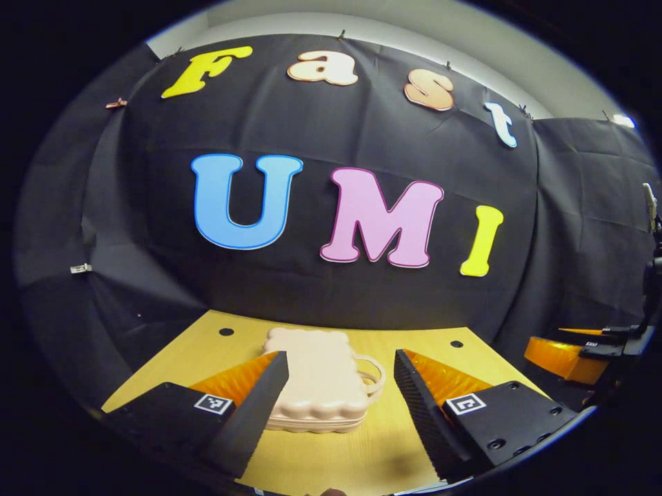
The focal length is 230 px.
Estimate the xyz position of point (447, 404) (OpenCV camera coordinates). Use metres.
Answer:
(0.048, 0.075, 0.060)

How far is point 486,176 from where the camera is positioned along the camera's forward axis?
2.045 feet

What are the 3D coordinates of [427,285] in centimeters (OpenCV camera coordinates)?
(34.7, 15.3, 72.8)

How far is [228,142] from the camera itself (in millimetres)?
550

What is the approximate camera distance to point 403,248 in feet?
2.21

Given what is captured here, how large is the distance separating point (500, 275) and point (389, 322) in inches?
21.50

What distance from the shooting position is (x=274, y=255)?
0.66 metres

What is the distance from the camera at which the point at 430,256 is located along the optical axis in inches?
27.27

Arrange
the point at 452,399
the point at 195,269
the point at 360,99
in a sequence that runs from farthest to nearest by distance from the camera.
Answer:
the point at 195,269, the point at 360,99, the point at 452,399

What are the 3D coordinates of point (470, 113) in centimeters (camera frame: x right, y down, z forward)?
(52.1, -59.2, 56.2)

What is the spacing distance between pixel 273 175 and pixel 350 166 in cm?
22.3

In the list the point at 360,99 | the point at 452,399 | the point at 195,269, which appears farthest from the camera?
the point at 195,269

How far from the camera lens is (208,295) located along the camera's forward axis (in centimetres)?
71.8

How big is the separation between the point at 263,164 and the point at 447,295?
2.708ft

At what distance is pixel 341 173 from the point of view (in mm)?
599

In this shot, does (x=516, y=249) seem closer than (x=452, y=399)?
No

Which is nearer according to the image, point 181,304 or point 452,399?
point 452,399

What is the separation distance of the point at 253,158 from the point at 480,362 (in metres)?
1.10

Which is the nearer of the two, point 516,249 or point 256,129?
point 256,129

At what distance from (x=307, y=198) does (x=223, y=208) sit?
10.08 inches

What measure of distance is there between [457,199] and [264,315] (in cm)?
82.9

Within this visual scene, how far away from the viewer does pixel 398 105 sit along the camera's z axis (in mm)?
552

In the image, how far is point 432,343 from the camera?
724 millimetres
